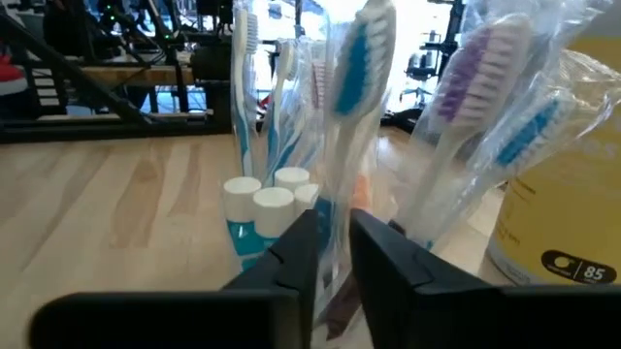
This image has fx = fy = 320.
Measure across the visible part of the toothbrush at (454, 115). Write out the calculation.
True size ≈ 1.7 cm
Edge pixels: (432, 104), (483, 130)
Apparent size = √((483 - 432)² + (130 - 104)²) = 57 px
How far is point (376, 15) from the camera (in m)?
0.075
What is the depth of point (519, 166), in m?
0.103
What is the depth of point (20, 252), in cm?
26.3
